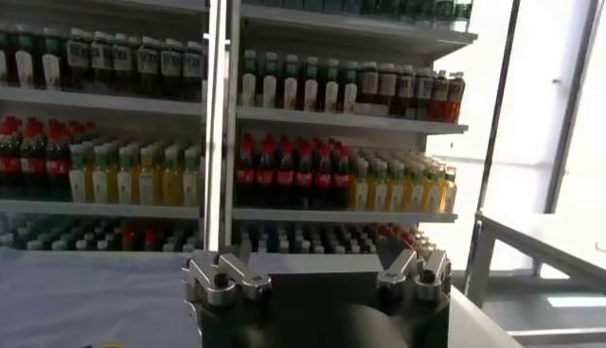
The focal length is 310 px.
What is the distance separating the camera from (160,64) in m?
1.023

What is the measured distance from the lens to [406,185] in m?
1.209

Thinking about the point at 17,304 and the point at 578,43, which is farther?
the point at 578,43

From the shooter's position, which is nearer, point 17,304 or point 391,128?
point 17,304

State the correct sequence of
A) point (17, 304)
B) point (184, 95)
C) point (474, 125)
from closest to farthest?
point (17, 304) → point (184, 95) → point (474, 125)

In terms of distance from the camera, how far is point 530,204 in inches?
82.34

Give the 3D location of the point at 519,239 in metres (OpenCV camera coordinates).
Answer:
(0.620, 0.181, 0.907)

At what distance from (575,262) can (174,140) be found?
1.305 m

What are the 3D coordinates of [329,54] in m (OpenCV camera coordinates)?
(0.089, -0.491, 1.246)

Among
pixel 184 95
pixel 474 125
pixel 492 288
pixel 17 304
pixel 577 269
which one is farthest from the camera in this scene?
pixel 492 288

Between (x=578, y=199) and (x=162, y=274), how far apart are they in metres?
2.581

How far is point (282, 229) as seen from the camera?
1.248 metres

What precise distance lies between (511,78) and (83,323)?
7.270ft

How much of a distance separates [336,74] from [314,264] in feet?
2.465

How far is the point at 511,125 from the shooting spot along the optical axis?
191.9cm

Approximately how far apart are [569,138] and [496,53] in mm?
764

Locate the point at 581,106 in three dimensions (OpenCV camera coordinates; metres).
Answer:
(1.689, -0.438, 1.911)

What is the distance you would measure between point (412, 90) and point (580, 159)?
5.336 feet

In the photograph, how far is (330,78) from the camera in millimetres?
1103

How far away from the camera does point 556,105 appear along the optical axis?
192.5cm

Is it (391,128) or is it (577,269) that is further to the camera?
(391,128)

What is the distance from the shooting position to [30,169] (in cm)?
91.3

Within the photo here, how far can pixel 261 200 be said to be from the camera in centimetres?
111.3
